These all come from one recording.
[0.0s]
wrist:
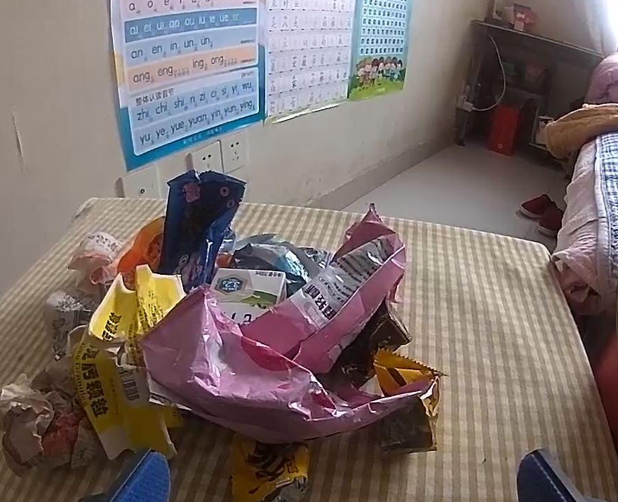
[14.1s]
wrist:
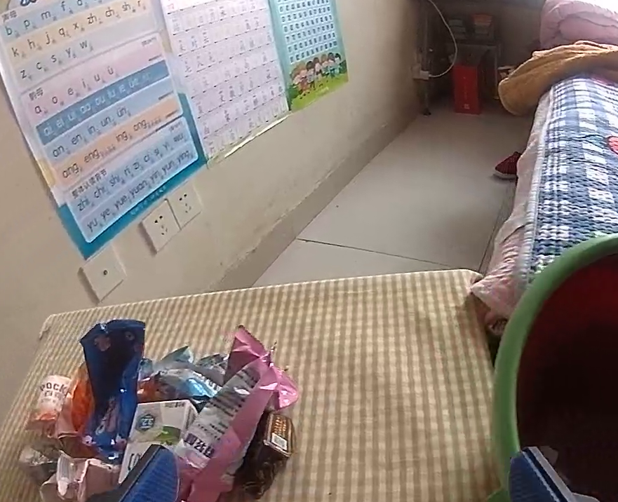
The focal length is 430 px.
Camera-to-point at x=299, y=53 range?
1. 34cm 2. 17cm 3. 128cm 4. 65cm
3.
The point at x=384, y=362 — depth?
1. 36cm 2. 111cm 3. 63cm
1.
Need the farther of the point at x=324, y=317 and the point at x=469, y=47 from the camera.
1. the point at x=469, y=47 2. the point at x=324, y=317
1.
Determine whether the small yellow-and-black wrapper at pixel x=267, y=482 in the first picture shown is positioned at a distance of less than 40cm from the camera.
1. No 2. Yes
2.
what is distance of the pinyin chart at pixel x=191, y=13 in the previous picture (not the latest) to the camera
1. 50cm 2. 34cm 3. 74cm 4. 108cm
3.
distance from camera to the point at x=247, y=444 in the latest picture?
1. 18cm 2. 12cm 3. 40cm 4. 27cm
4.
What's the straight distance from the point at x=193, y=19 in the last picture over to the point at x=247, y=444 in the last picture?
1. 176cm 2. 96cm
2.
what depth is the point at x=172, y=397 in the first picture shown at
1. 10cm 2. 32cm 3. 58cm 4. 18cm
4.
